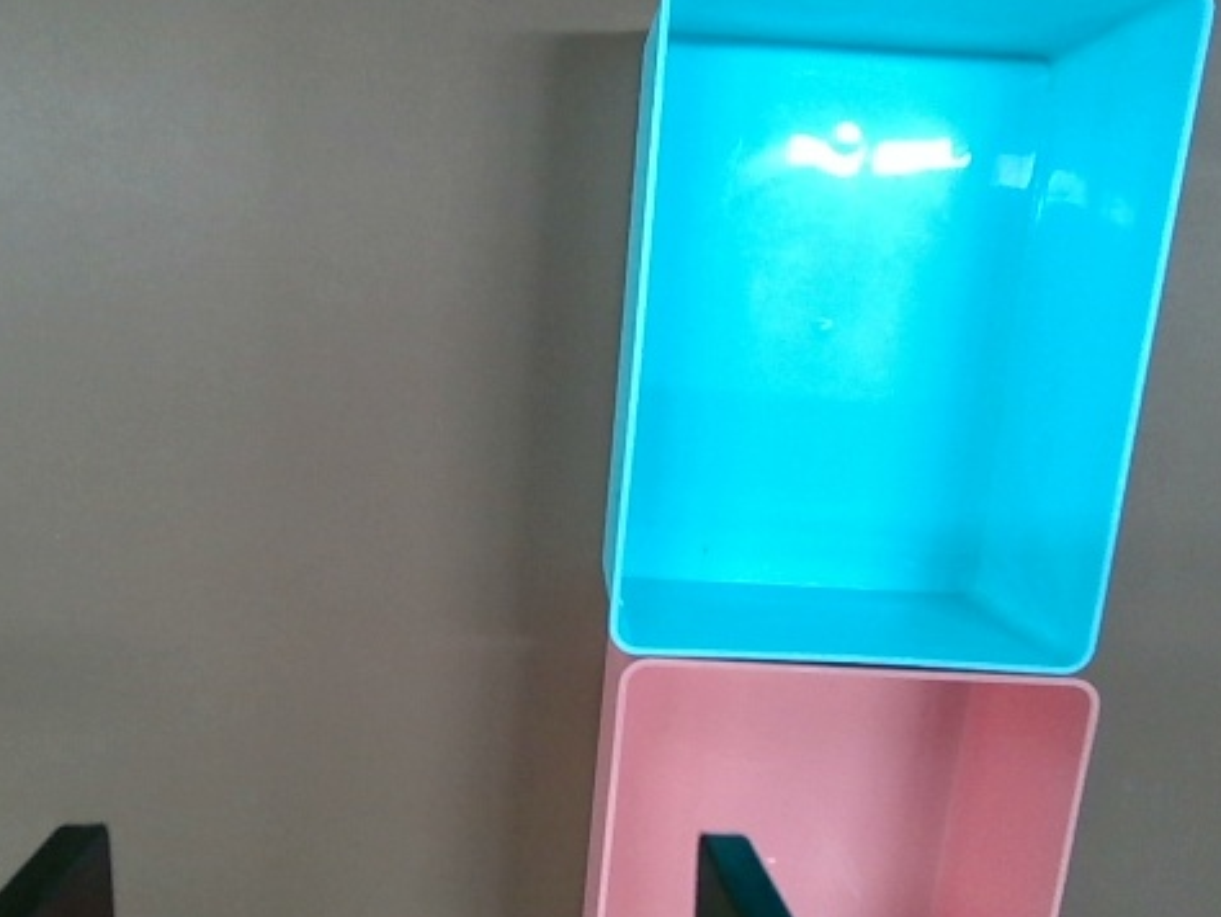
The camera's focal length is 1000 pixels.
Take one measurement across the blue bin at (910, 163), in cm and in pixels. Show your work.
Physical span ≈ 24.3 cm
Edges: (626, 291), (1152, 334)
Span in the image = √((1152 - 626)² + (334 - 291)²) = 528 px
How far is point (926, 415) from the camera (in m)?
0.56
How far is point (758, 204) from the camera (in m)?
0.54
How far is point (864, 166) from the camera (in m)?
0.54
